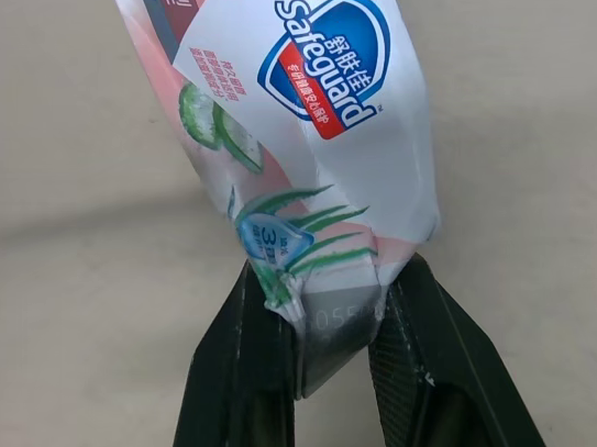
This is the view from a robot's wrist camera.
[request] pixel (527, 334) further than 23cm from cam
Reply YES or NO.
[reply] NO
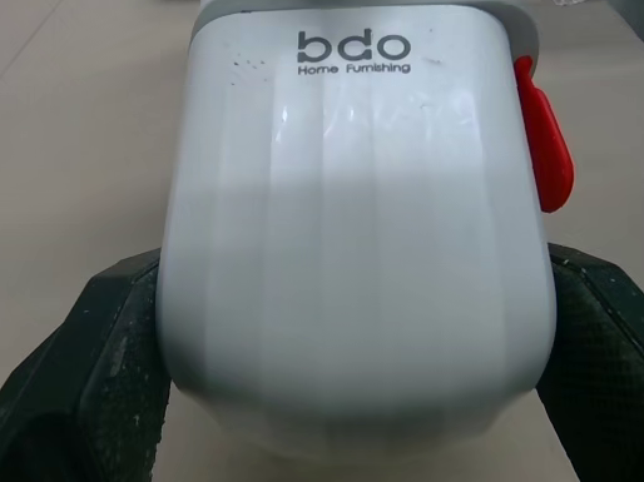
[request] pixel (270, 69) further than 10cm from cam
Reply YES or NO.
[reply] NO
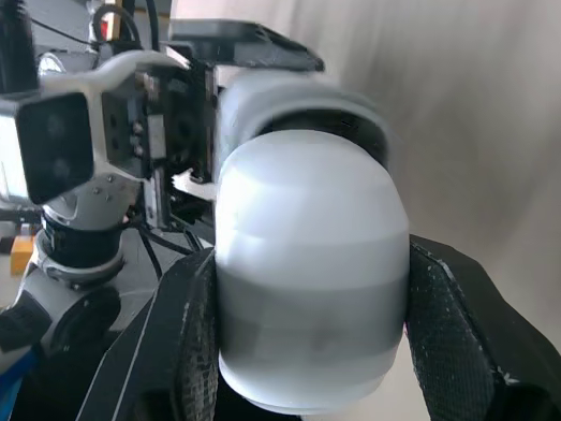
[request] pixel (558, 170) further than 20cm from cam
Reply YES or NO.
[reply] NO
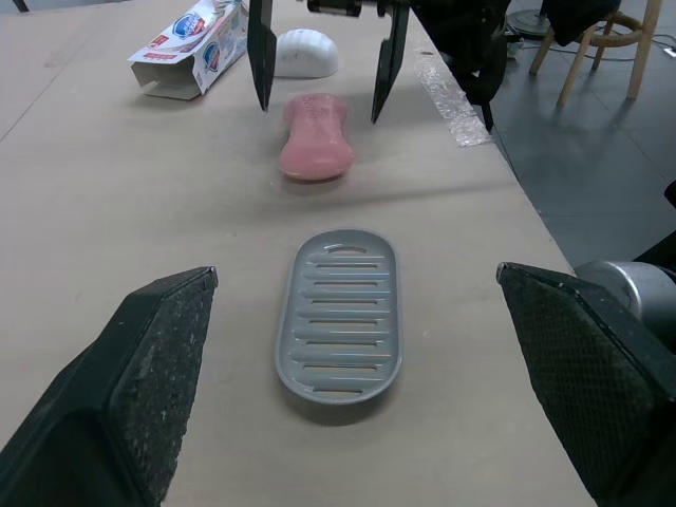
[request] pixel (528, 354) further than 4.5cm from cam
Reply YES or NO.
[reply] YES
